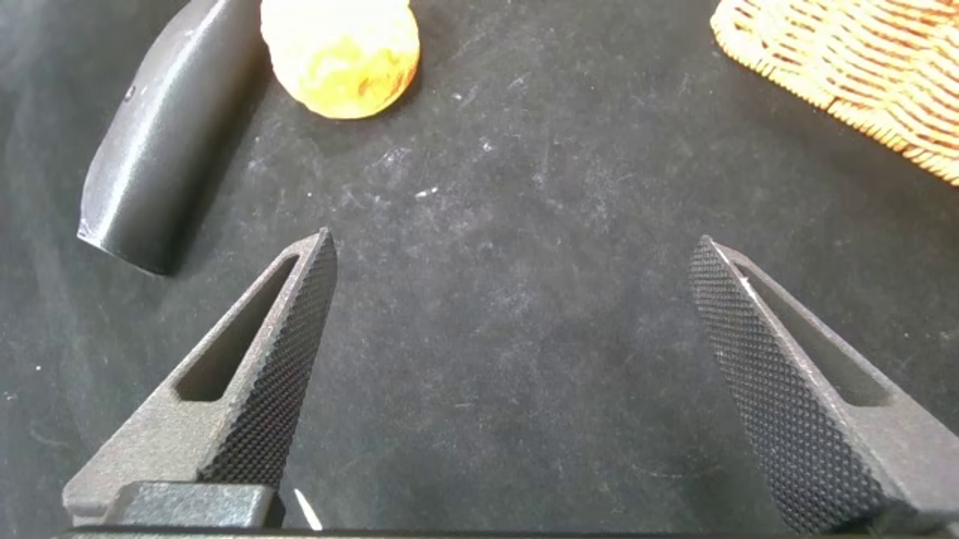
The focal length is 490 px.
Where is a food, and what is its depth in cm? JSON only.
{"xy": [340, 42], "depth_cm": 22.3}
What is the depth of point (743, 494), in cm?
16.5
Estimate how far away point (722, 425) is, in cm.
17.3
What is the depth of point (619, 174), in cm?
21.3
